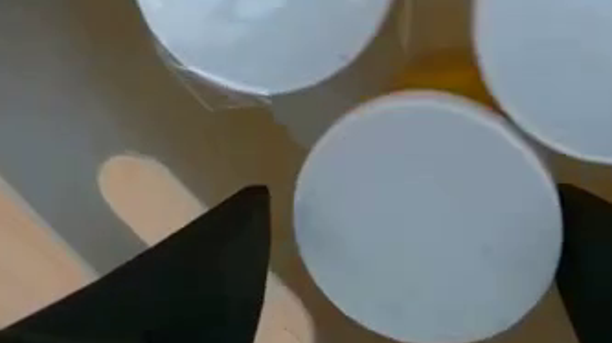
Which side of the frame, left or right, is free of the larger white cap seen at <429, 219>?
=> left
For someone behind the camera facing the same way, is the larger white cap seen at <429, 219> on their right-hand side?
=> yes
